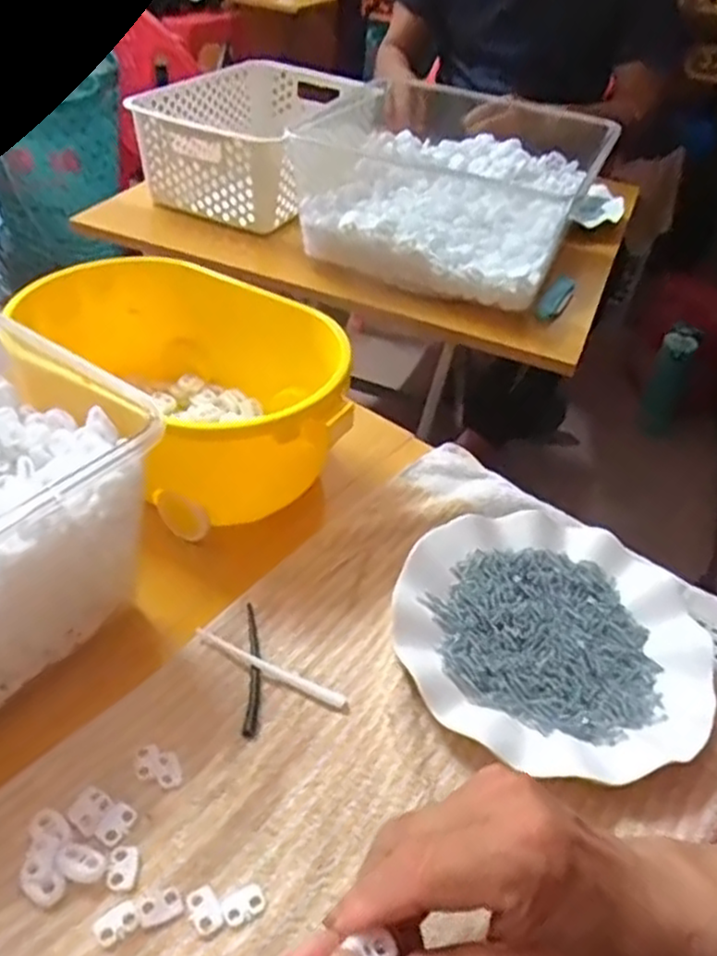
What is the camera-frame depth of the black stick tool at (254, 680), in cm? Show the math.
Opposite edges: (252, 605), (247, 740)
Actual size parallel to the image plane ≈ 7.7 cm
Size in the image = √((252 - 247)² + (740 - 605)²) = 135 px
Focal length ≈ 730 px
Depth = focal length · actual size / size in the image = 730 · 7.7 / 135 = 41.6 cm
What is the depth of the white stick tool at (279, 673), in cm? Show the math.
Opposite edges: (197, 636), (349, 708)
Actual size parallel to the image plane ≈ 9.6 cm
Size in the image = √((349 - 197)² + (708 - 636)²) = 168 px
Depth = focal length · actual size / size in the image = 730 · 9.6 / 168 = 41.7 cm
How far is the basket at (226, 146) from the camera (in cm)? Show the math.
Opposite edges: (125, 99), (337, 98)
Actual size parallel to the image plane ≈ 27.0 cm
Size in the image = √((337 - 125)² + (99 - 98)²) = 212 px
Depth = focal length · actual size / size in the image = 730 · 27.0 / 212 = 93.0 cm
